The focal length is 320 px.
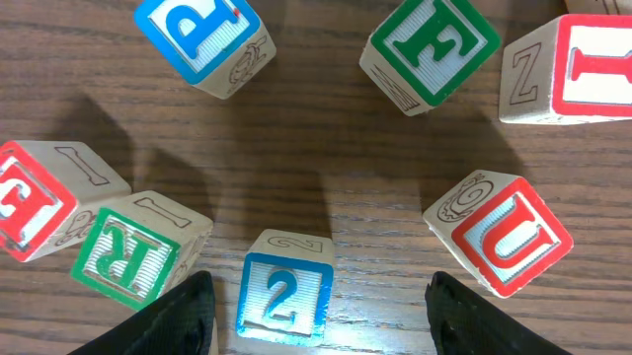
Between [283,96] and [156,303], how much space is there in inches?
3.38

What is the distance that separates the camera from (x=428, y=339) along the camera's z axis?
136mm

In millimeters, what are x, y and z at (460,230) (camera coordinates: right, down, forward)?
(45, 17, 102)

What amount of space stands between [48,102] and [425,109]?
0.148 m

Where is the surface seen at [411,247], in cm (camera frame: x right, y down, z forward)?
(3.8, 2.9, 13.3)

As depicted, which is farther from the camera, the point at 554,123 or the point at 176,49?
the point at 554,123

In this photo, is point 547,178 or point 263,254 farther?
point 547,178

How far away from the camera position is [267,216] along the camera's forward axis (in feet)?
0.436

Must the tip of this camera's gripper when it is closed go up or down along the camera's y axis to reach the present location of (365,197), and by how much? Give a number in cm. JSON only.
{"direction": "up", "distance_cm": 2.6}

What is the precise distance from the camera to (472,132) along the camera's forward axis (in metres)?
0.128

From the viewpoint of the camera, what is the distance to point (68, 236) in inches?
4.49

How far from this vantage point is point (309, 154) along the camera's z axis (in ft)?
0.427

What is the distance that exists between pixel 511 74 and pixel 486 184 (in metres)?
0.044

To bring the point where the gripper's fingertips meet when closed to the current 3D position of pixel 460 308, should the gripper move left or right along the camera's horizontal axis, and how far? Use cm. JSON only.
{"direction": "right", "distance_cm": 3.3}

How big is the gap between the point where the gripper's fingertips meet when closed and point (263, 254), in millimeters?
21

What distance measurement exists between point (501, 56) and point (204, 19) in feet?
0.360

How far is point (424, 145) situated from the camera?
12.9cm

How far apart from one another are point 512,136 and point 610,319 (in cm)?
8.9

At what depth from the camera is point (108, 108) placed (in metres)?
0.130

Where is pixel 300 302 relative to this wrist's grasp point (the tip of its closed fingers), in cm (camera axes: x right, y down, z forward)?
(-0.5, 0.7, 0.8)

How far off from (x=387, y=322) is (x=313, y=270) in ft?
0.182

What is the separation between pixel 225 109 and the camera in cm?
12.9

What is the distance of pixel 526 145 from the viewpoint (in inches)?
5.02

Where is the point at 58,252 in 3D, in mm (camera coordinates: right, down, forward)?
(-112, 32, 136)

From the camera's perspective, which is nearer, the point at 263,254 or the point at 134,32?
the point at 263,254
